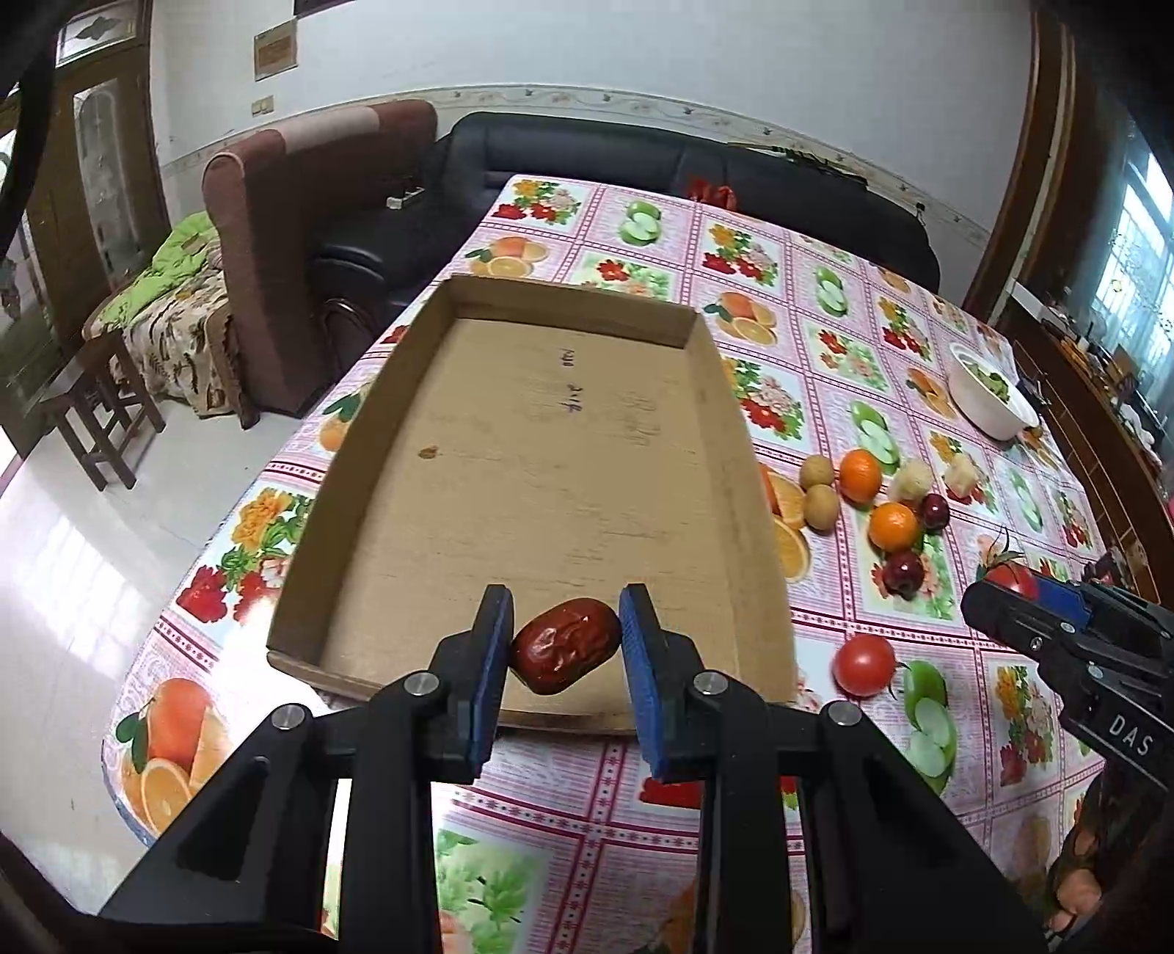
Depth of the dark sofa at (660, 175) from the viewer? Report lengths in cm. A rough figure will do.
120 cm

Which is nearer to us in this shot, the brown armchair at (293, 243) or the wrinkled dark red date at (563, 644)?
the wrinkled dark red date

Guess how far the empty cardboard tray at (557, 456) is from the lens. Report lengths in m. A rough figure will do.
0.26 m

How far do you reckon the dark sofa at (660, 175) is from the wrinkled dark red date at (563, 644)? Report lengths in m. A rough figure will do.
1.53 m

